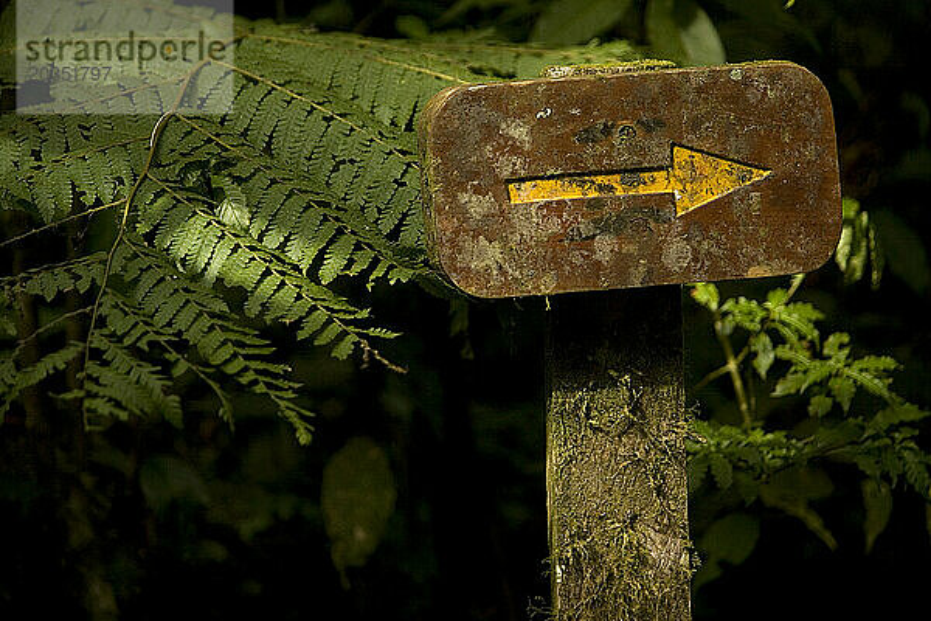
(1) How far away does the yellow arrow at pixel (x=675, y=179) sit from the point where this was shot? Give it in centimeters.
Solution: 114.4
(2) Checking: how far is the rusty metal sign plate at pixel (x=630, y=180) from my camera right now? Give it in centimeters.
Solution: 114.1
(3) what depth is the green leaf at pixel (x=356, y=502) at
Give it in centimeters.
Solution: 170.6
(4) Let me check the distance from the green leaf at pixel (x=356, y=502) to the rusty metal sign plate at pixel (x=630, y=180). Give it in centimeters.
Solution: 67.2
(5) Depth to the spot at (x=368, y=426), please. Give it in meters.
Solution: 1.833
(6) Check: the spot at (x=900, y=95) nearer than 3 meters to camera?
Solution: Yes
